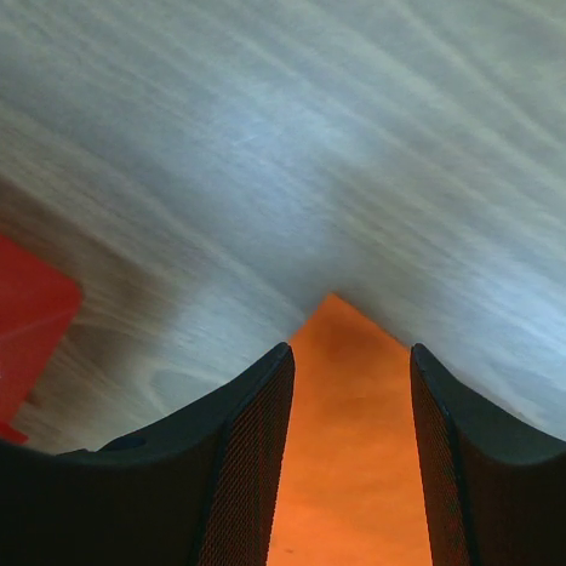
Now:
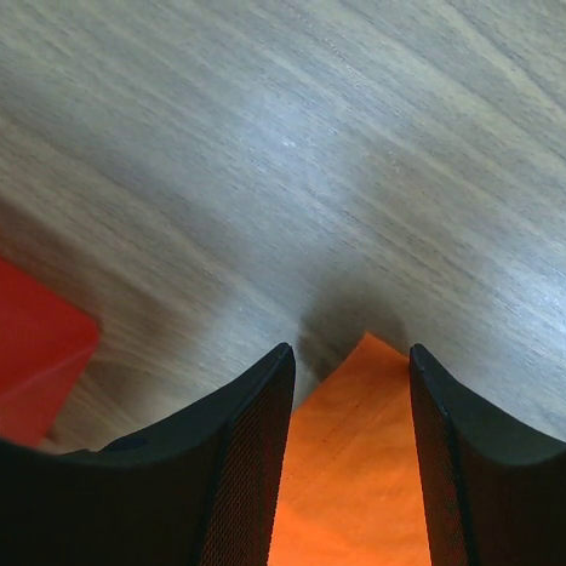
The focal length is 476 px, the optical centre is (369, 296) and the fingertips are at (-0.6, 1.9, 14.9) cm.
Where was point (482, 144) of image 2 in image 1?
[430, 120]
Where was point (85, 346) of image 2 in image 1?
[68, 306]
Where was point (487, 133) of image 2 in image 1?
[434, 111]
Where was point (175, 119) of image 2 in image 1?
[153, 96]
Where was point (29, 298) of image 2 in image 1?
[15, 261]
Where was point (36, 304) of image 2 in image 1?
[22, 266]
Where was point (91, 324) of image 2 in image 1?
[72, 288]
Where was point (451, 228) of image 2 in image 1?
[405, 196]
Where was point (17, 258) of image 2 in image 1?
out of view
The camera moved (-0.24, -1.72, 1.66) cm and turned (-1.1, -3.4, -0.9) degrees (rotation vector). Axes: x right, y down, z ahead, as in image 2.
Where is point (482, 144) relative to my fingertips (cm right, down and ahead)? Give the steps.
In image 1: (430, 120)
Lens distortion: small
Without the rotation = (430, 120) rotated by (1.1, 3.4, 0.9) degrees = (462, 109)
Shift in y = 109 - 144 = -35 px
Pixels from centre = 109 - 296 = -187 px
Depth = (focal length * move down - pixels from centre * move ahead) / shift = (476 * (-1.72) - (-187) * 1.66) / (-35) = (-818.72 - (-310.42)) / (-35) = -508.3 / (-35) = 14.5 cm
Right of the camera = (x - centre x) * depth / focal length = (482 - 369) * 14.5 / 476 = 3.4 cm
Down from the camera = (y - centre y) * depth / focal length = (144 - 296) * 14.5 / 476 = -4.6 cm
Offset = (right, down, depth) - fingertips = (3.4, -4.6, 14.5) - (-0.6, 1.9, 14.9) = (4.0, -6.5, -0.4) cm
Between the fingers? no
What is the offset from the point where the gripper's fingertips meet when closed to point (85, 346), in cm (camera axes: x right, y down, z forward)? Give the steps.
In image 1: (68, 306)
Lens distortion: small
Without the rotation = (68, 306) rotated by (1.1, 3.4, 0.9) degrees = (106, 292)
Shift in y = 292 - 346 = -54 px
Pixels from centre = 292 - 296 = -4 px
Depth = (focal length * move down - pixels from centre * move ahead) / shift = (476 * (-1.72) - (-4) * 1.66) / (-54) = (-818.72 - (-6.64)) / (-54) = -812.08 / (-54) = 15.0 cm
Right of the camera = (x - centre x) * depth / focal length = (85 - 369) * 15.0 / 476 = -8.9 cm
Down from the camera = (y - centre y) * depth / focal length = (346 - 296) * 15.0 / 476 = 1.6 cm
Offset = (right, down, depth) - fingertips = (-8.9, 1.6, 15.0) - (-0.6, 1.9, 14.9) = (-8.3, -0.3, 0.1) cm
Between the fingers? no
